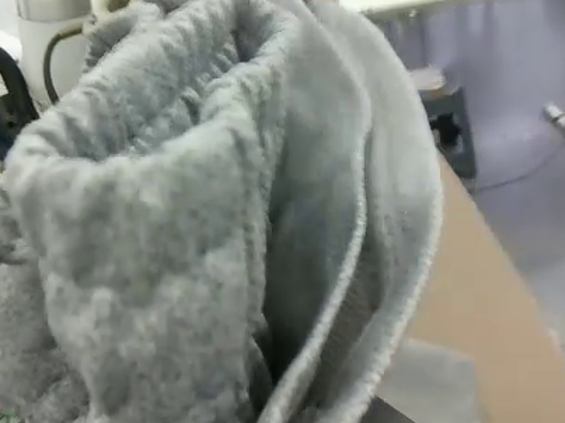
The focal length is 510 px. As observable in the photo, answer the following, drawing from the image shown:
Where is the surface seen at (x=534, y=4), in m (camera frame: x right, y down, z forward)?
(2.021, -1.580, 3.427)

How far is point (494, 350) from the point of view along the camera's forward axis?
513mm

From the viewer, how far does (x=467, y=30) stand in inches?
129.47

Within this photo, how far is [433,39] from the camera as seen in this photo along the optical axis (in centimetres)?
327.3

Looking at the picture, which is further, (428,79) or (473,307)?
(428,79)

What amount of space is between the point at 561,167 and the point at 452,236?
1649 mm

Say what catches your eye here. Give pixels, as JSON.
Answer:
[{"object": "gathered grey fabric", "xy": [199, 248]}]

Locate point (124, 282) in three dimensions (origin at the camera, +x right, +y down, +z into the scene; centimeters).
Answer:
(-2.2, 1.0, 6.8)

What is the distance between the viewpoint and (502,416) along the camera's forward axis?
451mm

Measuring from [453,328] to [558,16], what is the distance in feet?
11.768

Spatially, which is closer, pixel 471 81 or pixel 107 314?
pixel 107 314

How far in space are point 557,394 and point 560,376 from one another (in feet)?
0.073

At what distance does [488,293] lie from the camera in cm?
57.6

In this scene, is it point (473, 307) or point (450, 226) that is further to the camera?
point (450, 226)

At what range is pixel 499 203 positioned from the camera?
1.909 metres

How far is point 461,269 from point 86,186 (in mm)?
613

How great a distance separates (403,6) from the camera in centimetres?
150.2

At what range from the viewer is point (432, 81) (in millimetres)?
1939
